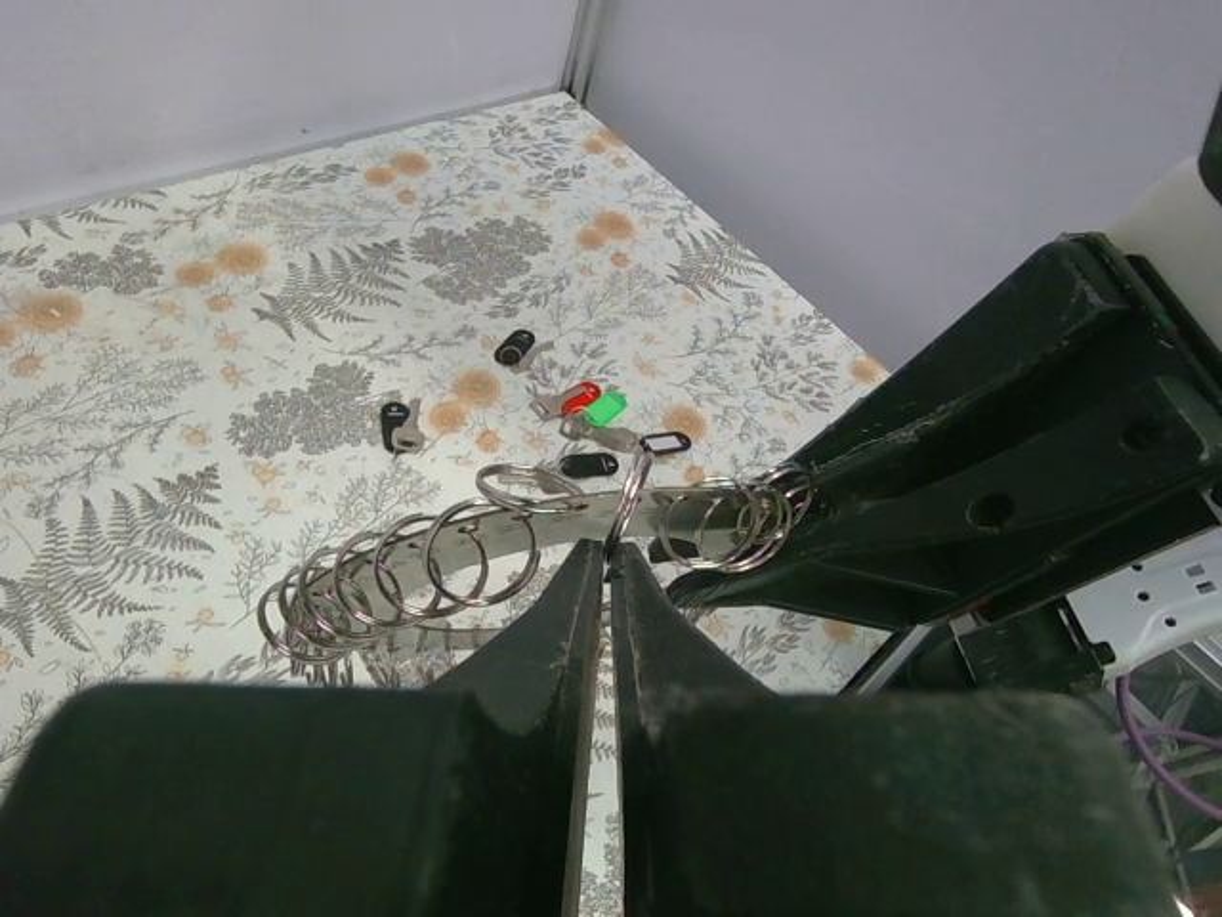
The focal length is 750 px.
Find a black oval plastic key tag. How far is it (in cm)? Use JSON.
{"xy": [587, 463], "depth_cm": 60.0}
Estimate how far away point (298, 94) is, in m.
0.716
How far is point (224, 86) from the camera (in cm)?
66.2
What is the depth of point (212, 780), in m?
0.032
